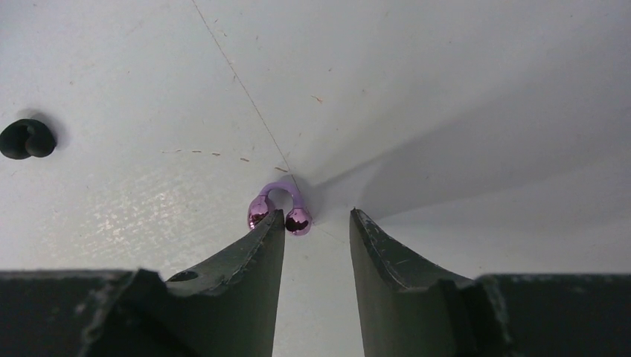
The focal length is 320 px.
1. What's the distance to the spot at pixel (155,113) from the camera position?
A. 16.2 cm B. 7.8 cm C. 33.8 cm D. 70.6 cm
A
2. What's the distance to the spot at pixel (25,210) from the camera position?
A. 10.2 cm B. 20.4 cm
B
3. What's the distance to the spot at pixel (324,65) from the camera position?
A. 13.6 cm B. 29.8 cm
A
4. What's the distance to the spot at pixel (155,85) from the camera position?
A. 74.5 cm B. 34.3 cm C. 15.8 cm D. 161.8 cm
C
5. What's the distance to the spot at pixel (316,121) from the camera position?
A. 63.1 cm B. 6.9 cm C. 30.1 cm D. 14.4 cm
D
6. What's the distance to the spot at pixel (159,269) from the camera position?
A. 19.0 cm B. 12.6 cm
A
